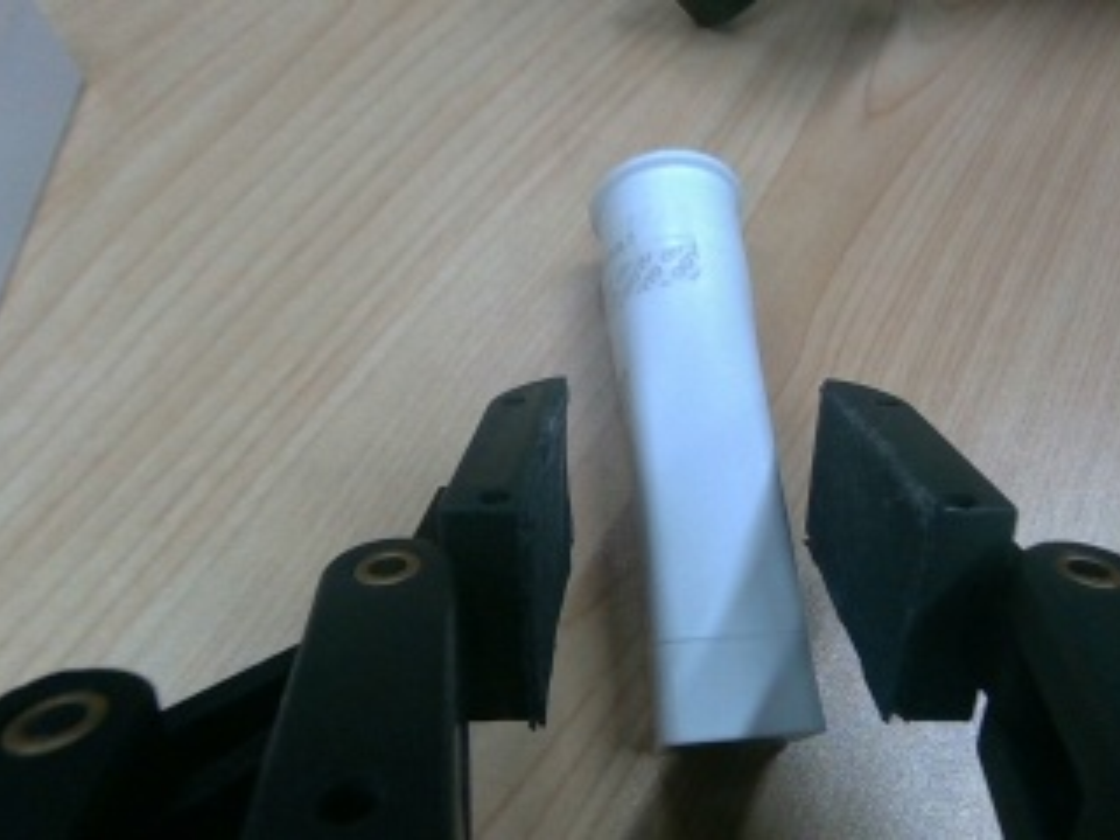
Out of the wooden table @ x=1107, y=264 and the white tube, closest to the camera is the white tube.
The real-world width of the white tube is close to 17 millimeters.
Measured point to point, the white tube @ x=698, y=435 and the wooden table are 105 millimeters apart.
